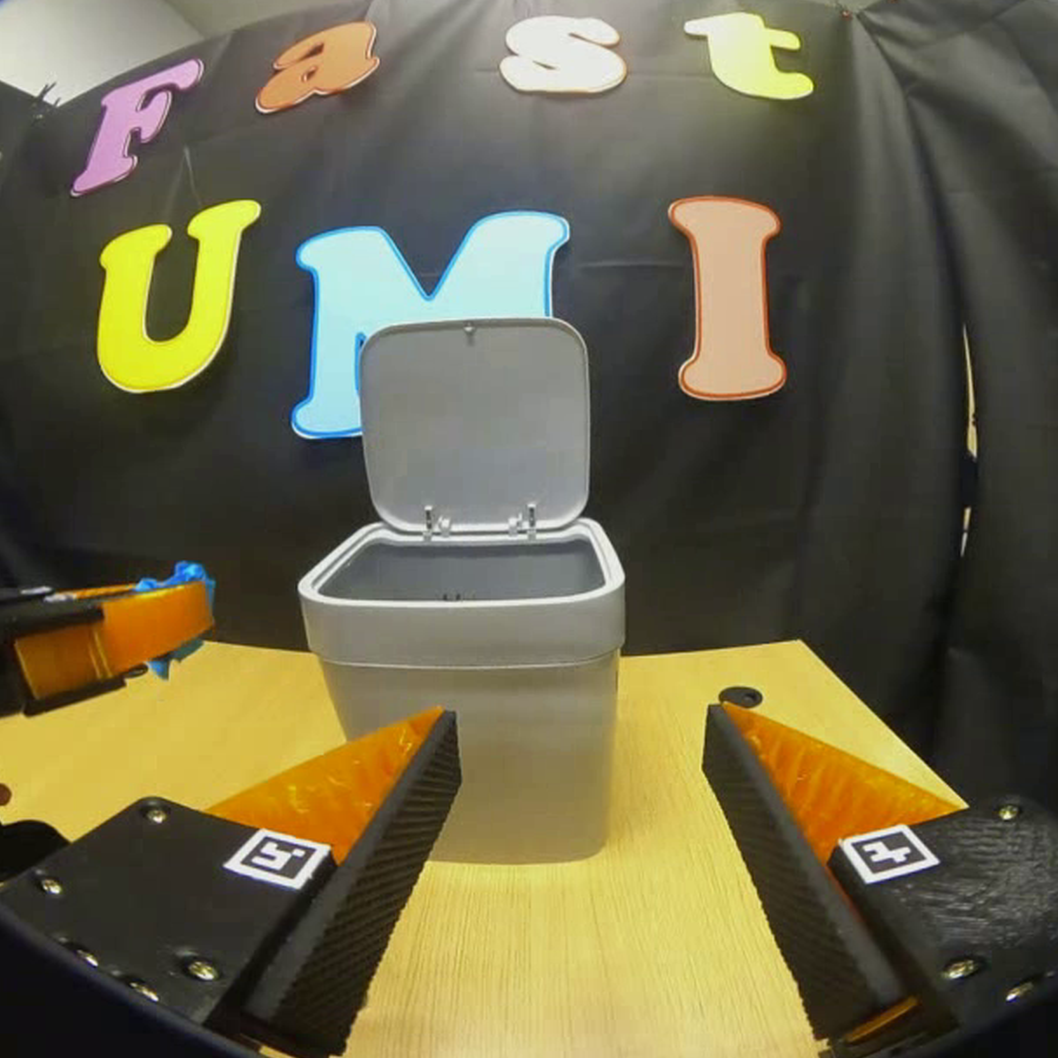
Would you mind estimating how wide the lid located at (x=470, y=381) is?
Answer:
18.8 centimetres
